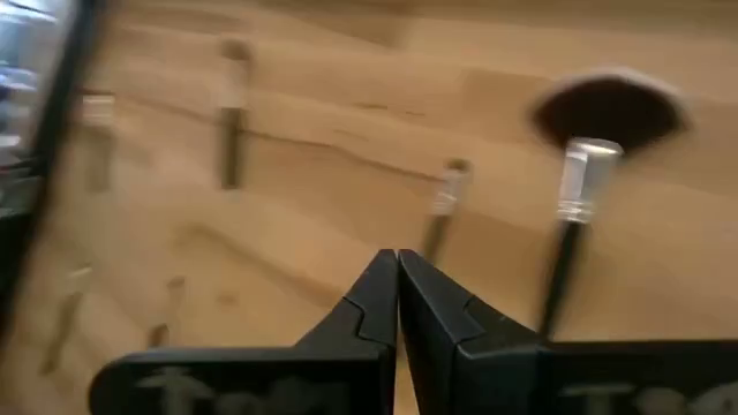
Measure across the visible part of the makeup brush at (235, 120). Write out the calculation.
Physical span ≈ 14.1 cm
Endpoints: (235, 40), (235, 188)
Apparent span = 188 - 40 = 148 px
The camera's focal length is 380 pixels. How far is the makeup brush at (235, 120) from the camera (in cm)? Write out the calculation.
Distance = focal length × physical span / apparent span = 380 × 14.1 / 148 = 36.2 cm
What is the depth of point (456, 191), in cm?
23.6
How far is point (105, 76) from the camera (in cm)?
45.9
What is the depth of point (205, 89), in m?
0.363
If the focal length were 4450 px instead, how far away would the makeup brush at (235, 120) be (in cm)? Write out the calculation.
Distance = focal length × physical span / apparent span = 4450 × 14.1 / 148 = 424.0 cm
